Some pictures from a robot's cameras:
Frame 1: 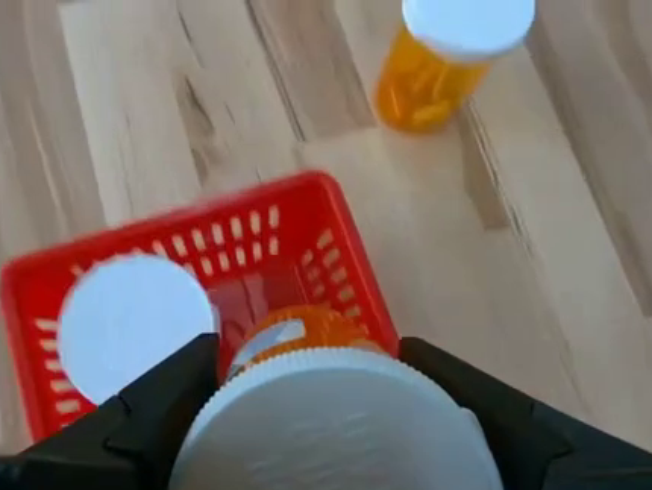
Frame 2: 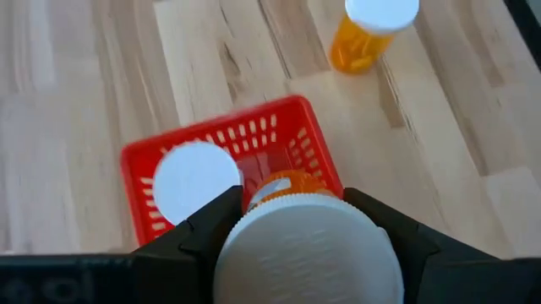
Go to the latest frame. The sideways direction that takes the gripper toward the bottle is right.
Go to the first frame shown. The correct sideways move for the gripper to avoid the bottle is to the left.
